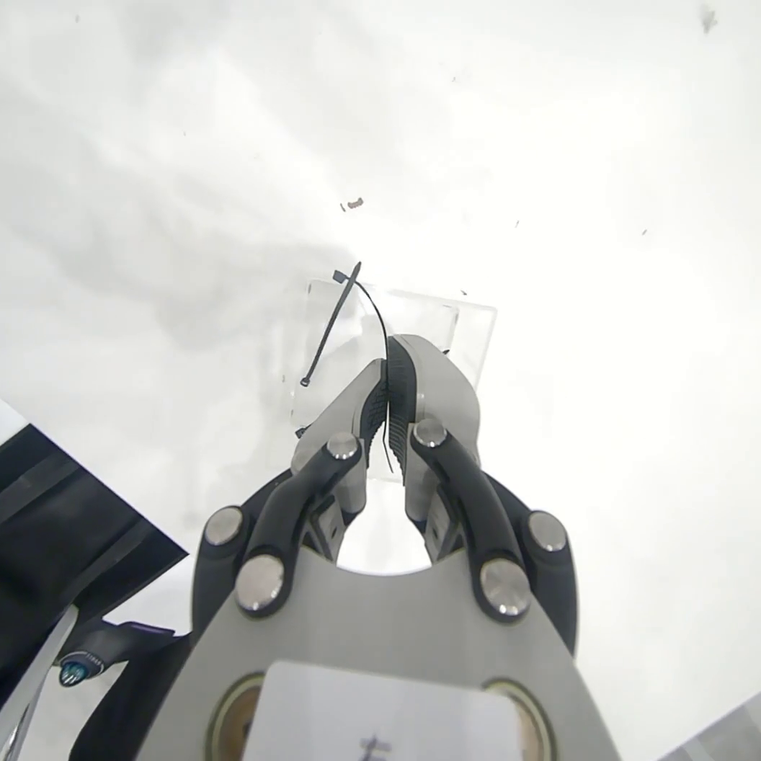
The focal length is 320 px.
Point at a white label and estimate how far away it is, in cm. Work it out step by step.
Location: (314, 712)
Endpoints: (256, 711), (515, 711)
Size in the image = 515 - 256 = 259 px
Actual size ≈ 3.5 cm
Depth = focal length · actual size / size in the image = 320 · 3.5 / 259 = 4.3 cm
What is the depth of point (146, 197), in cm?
15.8
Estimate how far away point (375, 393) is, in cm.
11.0
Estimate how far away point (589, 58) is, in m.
0.164
